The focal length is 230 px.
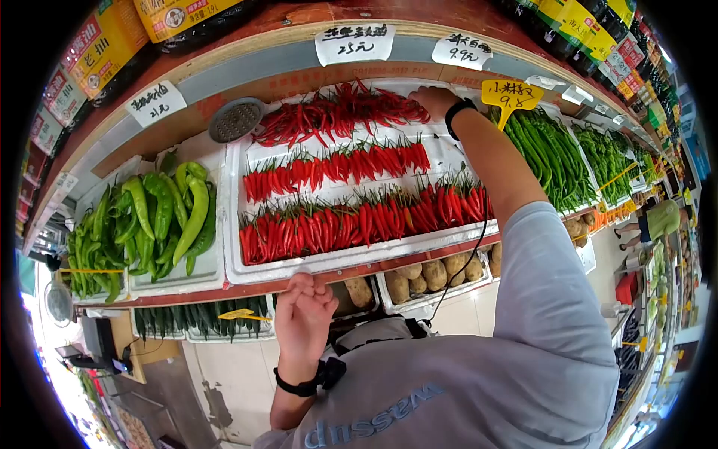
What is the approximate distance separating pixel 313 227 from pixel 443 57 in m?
0.328

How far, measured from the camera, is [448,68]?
0.485 meters

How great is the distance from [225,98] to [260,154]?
0.661ft

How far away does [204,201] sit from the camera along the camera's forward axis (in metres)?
0.383

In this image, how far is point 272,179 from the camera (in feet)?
1.463

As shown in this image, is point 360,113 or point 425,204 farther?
point 360,113

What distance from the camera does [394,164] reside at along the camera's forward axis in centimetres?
47.3

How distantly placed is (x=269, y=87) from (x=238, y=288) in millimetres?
471

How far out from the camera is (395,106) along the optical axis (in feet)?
1.711

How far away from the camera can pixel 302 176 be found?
1.512 feet

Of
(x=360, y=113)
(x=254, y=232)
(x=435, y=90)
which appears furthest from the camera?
(x=360, y=113)

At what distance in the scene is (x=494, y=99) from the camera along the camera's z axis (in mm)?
293

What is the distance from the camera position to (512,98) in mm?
277

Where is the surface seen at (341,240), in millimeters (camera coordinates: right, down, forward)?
(-46, 15, 410)

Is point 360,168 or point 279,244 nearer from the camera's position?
point 279,244

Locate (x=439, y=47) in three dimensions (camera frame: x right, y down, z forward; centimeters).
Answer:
(6.2, -15.8, 14.3)

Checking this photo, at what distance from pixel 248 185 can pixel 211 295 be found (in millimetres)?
251

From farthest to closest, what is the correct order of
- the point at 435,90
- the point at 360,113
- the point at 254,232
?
the point at 360,113
the point at 435,90
the point at 254,232

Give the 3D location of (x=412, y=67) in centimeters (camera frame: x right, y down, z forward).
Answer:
(11.7, -42.6, 47.7)

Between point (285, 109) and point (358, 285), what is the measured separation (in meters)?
0.574

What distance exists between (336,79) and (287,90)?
125mm

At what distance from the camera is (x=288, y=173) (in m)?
0.458
